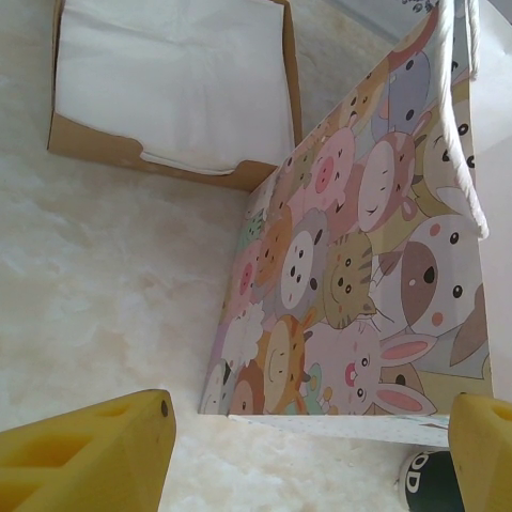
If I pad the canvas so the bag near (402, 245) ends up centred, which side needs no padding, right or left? left
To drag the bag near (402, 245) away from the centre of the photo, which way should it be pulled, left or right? right
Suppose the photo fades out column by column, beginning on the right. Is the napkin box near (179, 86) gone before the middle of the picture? no
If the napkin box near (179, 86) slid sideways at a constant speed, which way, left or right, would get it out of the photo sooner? left
